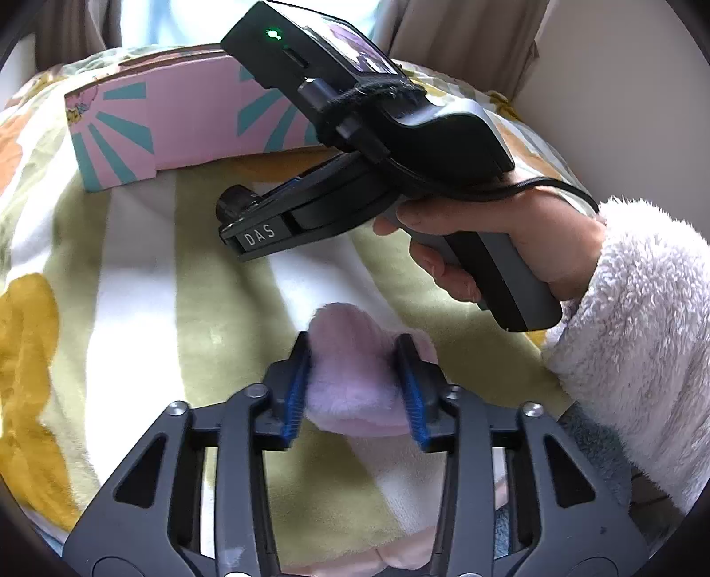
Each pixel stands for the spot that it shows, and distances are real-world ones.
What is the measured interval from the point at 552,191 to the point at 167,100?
0.833 feet

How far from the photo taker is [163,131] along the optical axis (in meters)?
0.159

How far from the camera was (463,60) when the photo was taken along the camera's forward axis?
0.878 m

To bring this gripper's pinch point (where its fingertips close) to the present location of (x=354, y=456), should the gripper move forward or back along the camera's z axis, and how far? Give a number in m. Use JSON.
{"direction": "back", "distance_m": 0.022}

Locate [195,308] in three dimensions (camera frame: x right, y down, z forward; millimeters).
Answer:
(-102, 23, 151)

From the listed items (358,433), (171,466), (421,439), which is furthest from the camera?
(358,433)

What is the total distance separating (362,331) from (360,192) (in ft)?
0.185

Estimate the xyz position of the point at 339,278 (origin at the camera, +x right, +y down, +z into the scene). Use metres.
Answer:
(-0.011, 0.005, 0.190)

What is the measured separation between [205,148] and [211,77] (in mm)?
64

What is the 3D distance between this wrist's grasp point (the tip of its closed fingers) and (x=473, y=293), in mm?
66

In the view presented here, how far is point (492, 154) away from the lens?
6.8cm

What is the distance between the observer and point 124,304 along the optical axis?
13.4cm

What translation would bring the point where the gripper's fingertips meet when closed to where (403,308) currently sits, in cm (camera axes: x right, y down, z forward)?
(3.2, -1.0, 5.0)

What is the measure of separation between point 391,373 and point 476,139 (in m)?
0.089

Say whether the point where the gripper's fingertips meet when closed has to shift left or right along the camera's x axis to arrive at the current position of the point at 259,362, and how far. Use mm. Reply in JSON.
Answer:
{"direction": "left", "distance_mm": 52}

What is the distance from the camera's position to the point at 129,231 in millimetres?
160

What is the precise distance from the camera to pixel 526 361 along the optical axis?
0.157 m

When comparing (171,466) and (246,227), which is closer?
(171,466)

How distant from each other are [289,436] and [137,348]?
123mm

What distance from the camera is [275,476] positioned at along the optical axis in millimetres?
94

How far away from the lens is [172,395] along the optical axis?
0.358 ft

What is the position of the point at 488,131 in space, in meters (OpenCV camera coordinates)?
(0.038, -0.040, 0.064)

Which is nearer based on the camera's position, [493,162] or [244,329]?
[493,162]

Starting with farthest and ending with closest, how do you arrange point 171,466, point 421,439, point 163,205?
point 163,205 → point 421,439 → point 171,466

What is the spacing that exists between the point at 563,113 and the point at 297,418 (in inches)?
50.83

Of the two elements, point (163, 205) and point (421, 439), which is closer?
point (421, 439)

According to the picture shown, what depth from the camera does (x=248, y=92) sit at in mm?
174
